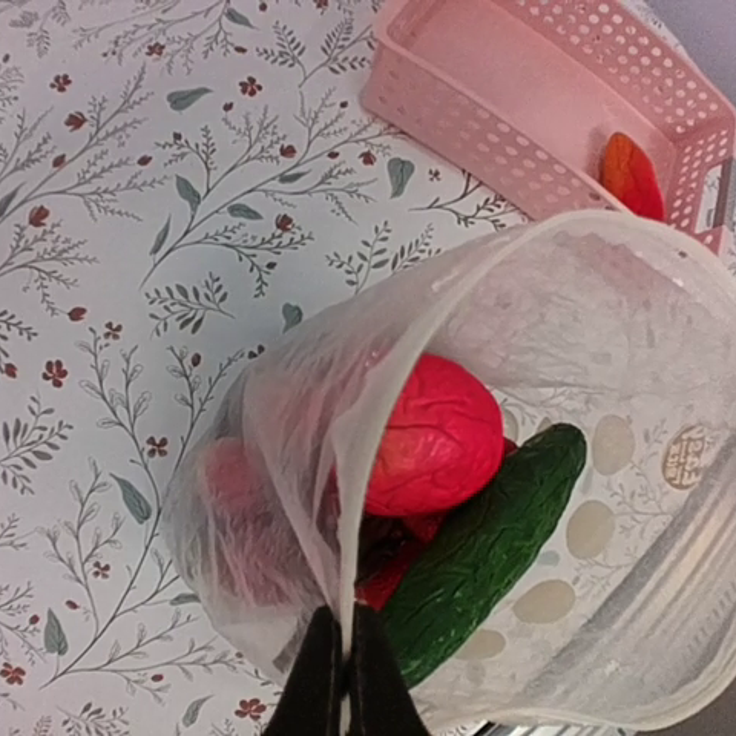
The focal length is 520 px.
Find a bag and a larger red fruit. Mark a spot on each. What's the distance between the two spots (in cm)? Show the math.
Bag: pixel (683, 356), depth ~ 16.5 cm
Larger red fruit: pixel (442, 448), depth ~ 16.7 cm
Difference in the image plane ~ 9.7 cm
Depth difference = 16.7 - 16.5 = 0.2 cm
Total distance = sqrt(difference in the image plane**2 + depth difference**2) = sqrt(9.7**2 + 0.2**2) = 9.7 cm
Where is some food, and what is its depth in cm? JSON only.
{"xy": [486, 545], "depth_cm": 16.6}
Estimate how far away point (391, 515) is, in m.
0.181
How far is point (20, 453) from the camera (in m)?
0.278
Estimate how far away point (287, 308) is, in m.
0.323
